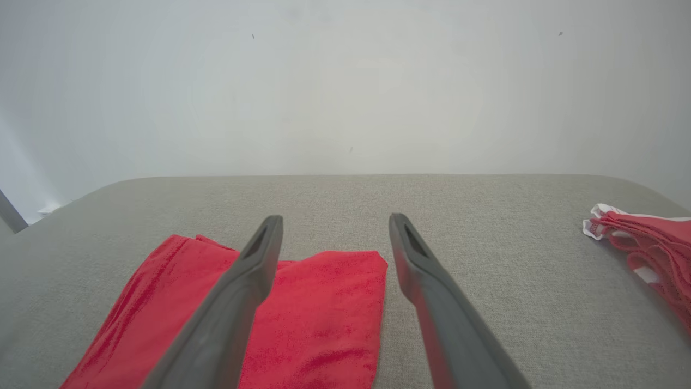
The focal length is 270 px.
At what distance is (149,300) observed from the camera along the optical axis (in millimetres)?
213

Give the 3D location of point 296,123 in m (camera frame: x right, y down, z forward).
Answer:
(-0.112, -0.163, 0.624)

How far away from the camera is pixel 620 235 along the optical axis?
0.805 feet

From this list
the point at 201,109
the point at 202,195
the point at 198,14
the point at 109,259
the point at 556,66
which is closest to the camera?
the point at 109,259

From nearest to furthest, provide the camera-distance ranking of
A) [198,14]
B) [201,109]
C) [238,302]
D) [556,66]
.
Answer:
[238,302]
[556,66]
[198,14]
[201,109]

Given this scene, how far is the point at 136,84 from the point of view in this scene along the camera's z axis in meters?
0.646

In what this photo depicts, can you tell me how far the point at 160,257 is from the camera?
238mm

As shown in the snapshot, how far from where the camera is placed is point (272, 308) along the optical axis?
0.195m

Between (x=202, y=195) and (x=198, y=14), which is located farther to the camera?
(x=198, y=14)

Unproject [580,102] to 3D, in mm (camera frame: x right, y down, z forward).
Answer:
(446, -176, 505)

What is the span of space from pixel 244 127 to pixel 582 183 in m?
0.666

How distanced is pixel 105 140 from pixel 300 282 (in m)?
0.848

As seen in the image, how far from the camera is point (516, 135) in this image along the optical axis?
1.814ft

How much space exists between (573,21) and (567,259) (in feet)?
1.470

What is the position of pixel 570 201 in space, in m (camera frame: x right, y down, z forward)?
(0.293, 0.009, 0.342)

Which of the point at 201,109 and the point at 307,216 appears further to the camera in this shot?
the point at 201,109

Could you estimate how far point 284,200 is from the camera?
394 millimetres

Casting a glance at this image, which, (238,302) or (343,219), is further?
(343,219)

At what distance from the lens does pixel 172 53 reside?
600 millimetres

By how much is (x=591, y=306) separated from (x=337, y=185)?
328 mm

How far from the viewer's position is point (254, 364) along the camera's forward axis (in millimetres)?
166

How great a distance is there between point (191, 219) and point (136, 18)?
52.4 cm

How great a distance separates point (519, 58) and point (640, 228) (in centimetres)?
39.5
